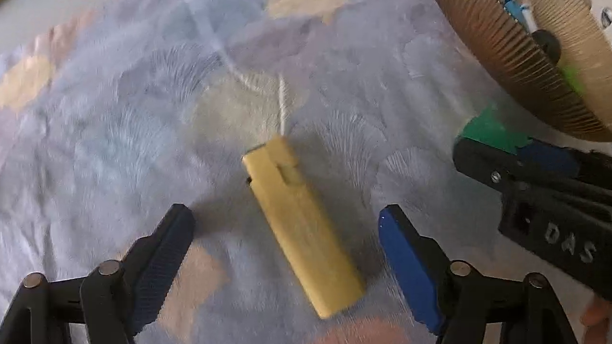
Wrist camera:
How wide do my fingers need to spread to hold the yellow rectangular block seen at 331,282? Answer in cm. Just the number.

2.2

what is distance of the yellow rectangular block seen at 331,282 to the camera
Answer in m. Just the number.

0.104

